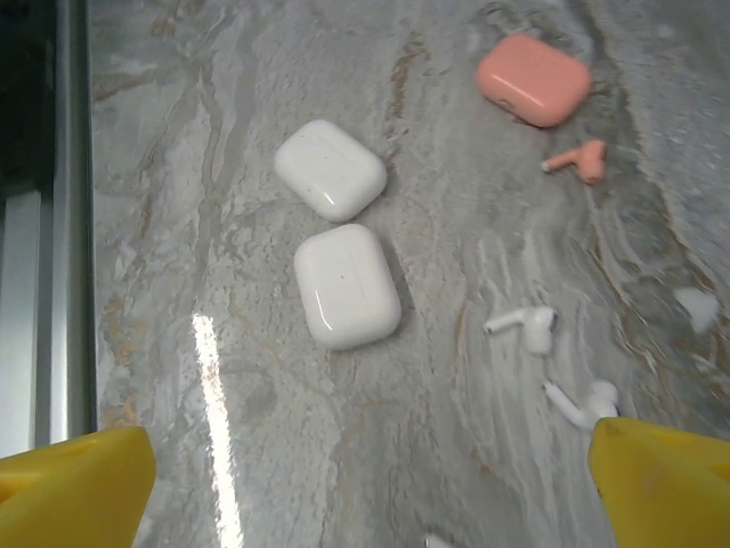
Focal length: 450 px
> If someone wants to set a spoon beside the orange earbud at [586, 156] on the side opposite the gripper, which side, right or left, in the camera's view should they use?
Right.
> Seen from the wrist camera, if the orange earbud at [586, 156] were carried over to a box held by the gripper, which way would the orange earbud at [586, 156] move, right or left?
Left.
